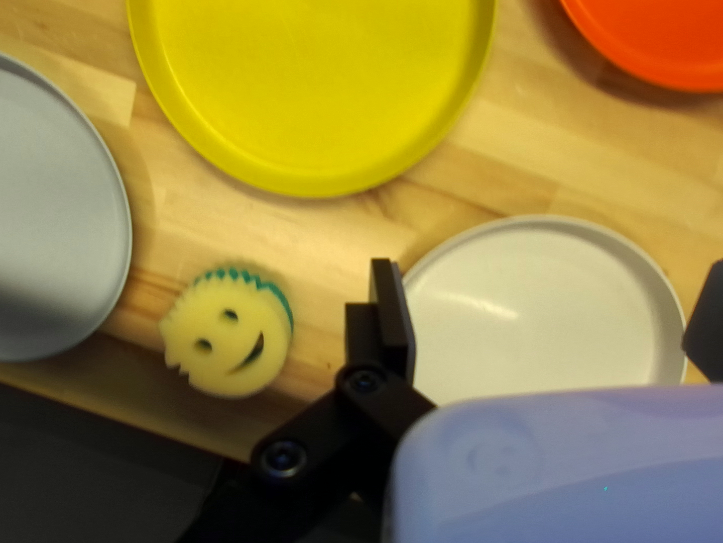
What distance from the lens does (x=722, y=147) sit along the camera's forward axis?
1.344ft

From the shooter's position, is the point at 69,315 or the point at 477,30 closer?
the point at 477,30

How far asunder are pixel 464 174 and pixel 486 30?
100mm

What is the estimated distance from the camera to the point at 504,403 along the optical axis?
0.263 ft

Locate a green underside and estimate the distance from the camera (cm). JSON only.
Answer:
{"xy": [283, 299], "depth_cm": 43.9}

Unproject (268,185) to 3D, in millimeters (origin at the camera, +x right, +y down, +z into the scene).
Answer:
(-70, -65, 402)

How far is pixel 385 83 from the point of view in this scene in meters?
0.393

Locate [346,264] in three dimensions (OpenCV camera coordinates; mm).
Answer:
(-13, -6, 440)

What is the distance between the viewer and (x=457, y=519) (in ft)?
0.216

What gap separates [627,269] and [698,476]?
40.0cm

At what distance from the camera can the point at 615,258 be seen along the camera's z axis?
0.432 meters

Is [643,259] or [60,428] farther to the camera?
[60,428]

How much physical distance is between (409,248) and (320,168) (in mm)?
95

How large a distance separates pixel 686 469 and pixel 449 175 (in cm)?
36.1

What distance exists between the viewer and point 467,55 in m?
0.383

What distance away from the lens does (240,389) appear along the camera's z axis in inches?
17.15

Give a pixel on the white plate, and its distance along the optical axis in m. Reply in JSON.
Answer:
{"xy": [539, 301], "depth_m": 0.448}

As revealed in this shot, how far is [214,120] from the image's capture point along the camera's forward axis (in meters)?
0.400

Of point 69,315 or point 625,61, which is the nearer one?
point 625,61
